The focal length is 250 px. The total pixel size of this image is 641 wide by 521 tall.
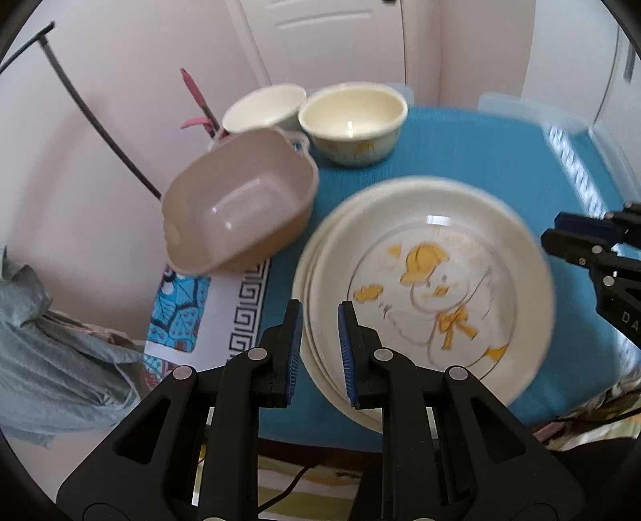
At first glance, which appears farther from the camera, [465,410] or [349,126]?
[349,126]

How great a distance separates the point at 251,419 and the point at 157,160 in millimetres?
812

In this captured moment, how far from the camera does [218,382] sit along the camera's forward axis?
6.8 cm

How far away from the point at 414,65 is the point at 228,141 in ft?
3.68

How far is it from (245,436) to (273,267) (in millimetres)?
211

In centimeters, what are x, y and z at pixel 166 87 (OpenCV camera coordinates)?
(-50.3, -56.6, 53.9)

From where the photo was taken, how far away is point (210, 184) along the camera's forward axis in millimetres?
272

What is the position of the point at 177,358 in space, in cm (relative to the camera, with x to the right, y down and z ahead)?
(-15.1, 10.6, 21.5)

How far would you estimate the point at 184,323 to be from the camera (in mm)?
235

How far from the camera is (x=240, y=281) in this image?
0.821ft

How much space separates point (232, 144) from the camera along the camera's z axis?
0.26 m

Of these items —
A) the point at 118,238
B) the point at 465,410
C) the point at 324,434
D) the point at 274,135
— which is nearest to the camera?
the point at 465,410

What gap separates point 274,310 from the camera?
23.0 centimetres

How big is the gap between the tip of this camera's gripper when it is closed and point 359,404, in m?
0.07

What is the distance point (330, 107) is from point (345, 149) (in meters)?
0.09

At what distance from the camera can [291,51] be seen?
2.770 feet

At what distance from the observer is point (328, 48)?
0.82 m

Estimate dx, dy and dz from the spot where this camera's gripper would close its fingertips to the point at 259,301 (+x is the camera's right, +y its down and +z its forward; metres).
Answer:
(-0.059, 0.007, 0.106)

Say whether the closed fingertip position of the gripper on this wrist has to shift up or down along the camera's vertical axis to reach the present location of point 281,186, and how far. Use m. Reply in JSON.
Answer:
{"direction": "up", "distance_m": 0.123}

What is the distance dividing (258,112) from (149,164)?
47.9 cm

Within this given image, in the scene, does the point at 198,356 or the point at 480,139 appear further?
the point at 480,139

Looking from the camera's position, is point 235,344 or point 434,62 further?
point 434,62

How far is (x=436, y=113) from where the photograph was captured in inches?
12.12

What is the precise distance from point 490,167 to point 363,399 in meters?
0.36

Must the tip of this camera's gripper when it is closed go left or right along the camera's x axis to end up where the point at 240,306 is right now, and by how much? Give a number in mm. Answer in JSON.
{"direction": "left", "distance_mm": 79}

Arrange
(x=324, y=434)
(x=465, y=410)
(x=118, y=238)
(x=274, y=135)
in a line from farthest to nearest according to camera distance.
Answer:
(x=118, y=238) > (x=274, y=135) > (x=324, y=434) > (x=465, y=410)

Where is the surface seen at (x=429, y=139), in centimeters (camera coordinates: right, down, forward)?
(16.0, -17.5, 30.2)
